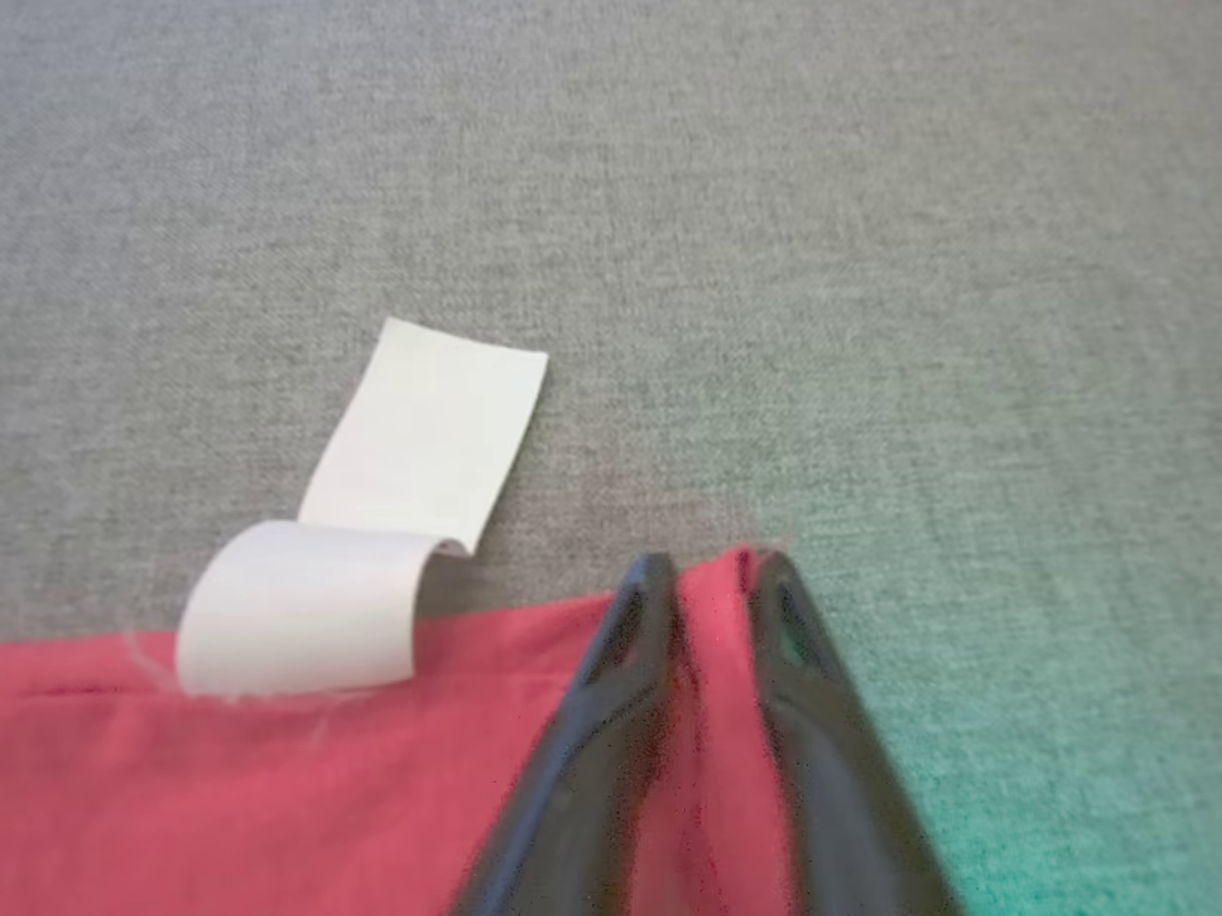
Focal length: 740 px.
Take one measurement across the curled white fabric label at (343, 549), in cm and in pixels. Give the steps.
Actual span ≈ 5.6 cm
Edges: (270, 695), (451, 337)
Span in the image = sqrt((451 - 270)^2 + (695 - 337)^2) = 401 px
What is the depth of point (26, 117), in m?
0.130
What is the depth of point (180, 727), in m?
0.086
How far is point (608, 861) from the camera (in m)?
0.060
